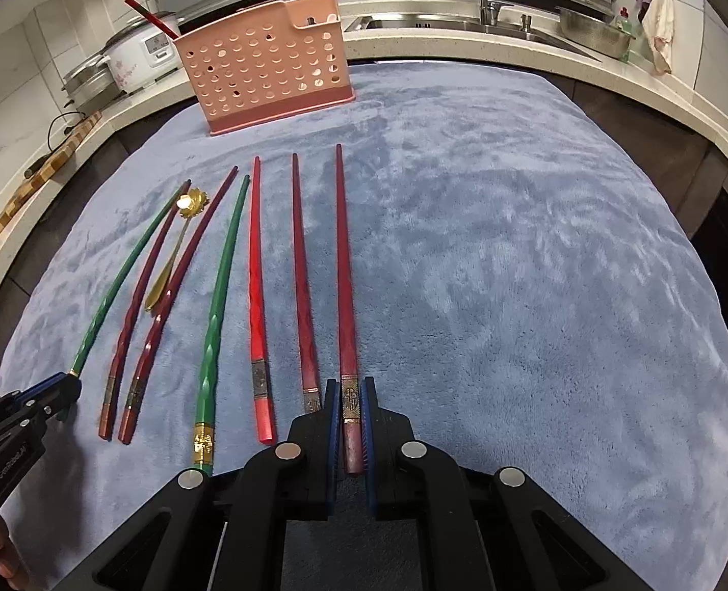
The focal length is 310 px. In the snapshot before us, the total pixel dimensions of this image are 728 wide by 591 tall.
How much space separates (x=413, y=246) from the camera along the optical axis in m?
0.172

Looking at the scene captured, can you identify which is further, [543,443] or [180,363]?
[180,363]

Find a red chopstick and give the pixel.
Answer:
(151, 18)

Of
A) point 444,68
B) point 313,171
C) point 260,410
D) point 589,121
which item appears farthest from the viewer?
point 444,68

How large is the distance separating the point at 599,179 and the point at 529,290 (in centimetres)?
14.8

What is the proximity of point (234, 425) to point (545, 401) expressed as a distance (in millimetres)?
140

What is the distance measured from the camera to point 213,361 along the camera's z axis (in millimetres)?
144

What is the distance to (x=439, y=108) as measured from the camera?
0.269 m

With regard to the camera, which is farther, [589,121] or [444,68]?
[444,68]

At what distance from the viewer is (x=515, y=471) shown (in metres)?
0.062

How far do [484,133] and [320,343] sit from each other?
22.1cm

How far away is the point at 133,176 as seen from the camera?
1.033 feet

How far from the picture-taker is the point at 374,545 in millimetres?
93

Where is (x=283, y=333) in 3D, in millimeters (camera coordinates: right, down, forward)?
(-40, 19, 153)

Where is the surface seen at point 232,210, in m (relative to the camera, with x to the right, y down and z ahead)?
(-0.099, -0.066, 0.219)

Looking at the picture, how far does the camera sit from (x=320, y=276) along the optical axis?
0.556ft

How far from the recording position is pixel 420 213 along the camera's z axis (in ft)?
0.610

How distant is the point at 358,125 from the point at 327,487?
0.288 metres
